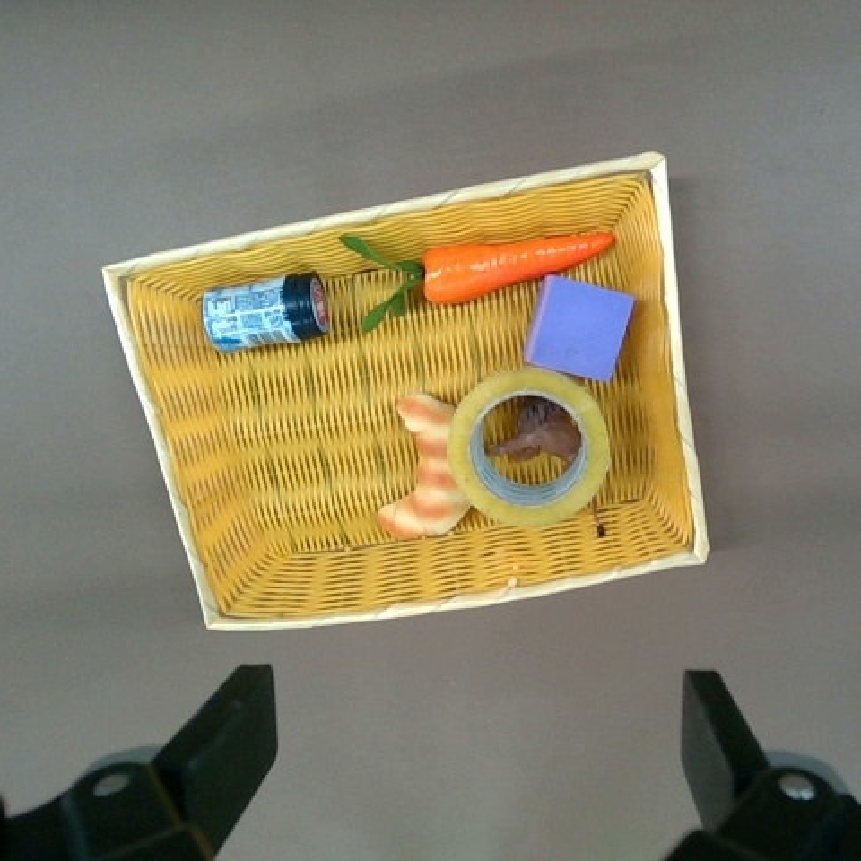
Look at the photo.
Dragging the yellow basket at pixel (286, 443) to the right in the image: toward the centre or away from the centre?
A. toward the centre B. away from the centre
A
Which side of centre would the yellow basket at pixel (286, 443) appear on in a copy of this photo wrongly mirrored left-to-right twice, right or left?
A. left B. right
A
